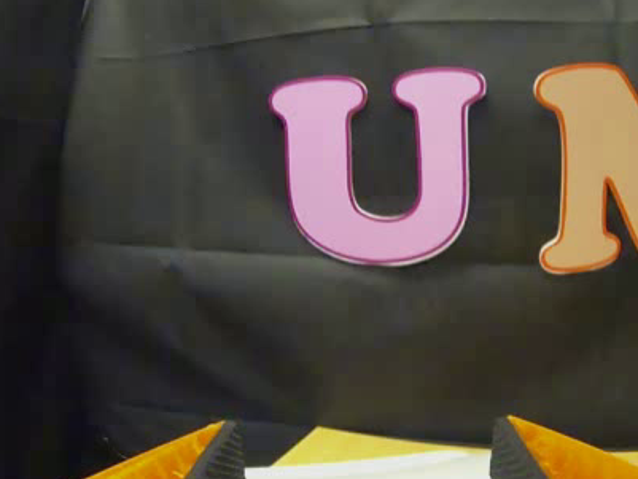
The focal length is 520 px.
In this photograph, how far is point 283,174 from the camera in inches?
28.62

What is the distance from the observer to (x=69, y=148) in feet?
2.57

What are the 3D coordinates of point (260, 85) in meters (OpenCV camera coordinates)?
(-0.092, -0.259, 0.716)

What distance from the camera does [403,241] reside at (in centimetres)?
68.5

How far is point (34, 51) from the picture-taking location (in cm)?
65.7

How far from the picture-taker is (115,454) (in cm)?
91.7

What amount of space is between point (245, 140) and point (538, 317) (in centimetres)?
51.7

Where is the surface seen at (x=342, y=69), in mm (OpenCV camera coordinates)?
(30, -269, 666)

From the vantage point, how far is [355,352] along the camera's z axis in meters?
0.75

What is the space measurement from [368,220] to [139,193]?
38.6cm

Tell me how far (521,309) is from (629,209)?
215 millimetres

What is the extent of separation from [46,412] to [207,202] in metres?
0.51

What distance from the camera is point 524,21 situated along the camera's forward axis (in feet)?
1.86

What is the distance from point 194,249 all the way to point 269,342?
0.21 m

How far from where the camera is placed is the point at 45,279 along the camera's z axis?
2.481 feet

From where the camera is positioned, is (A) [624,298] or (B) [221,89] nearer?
(A) [624,298]

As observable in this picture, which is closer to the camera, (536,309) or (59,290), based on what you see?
(536,309)

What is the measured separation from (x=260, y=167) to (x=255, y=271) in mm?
179

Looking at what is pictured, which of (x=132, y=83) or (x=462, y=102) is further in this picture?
(x=132, y=83)

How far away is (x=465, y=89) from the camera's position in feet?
2.00

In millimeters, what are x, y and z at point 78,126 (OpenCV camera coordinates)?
(-419, -207, 779)
